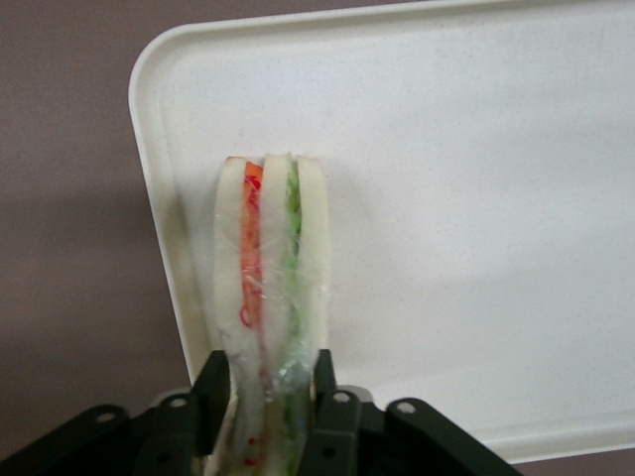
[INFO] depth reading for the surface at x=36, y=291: 211 mm
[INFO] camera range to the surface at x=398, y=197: 208 mm
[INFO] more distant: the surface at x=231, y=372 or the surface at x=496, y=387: The surface at x=496, y=387
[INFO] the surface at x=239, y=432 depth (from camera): 134 mm
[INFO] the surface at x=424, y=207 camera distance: 210 mm
